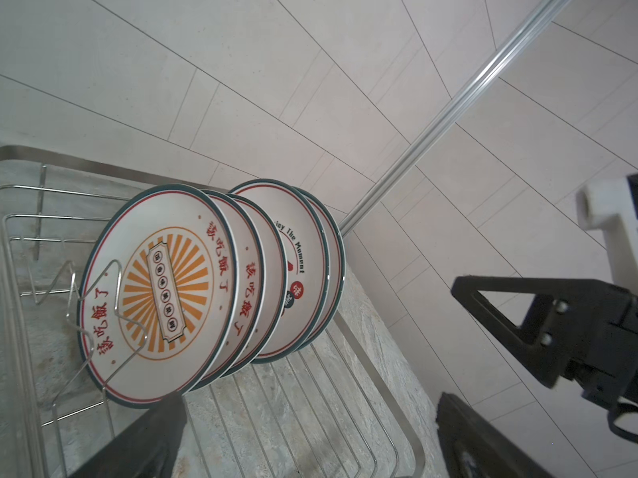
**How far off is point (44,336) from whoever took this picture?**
~0.233m

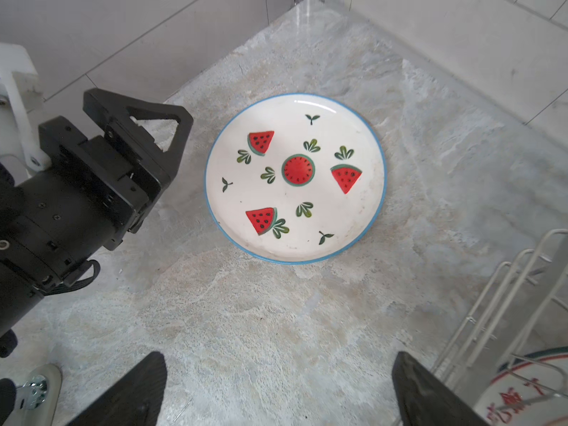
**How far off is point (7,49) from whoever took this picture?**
~0.151m

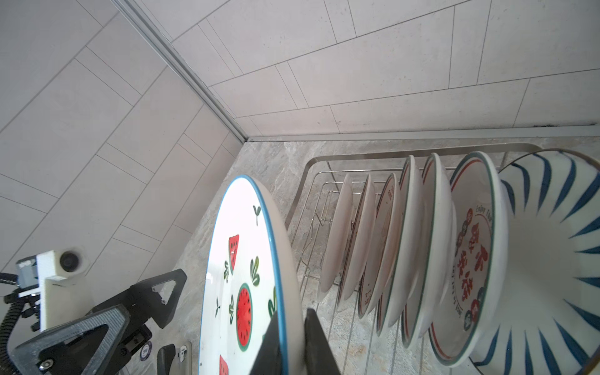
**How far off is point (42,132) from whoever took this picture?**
~0.456m

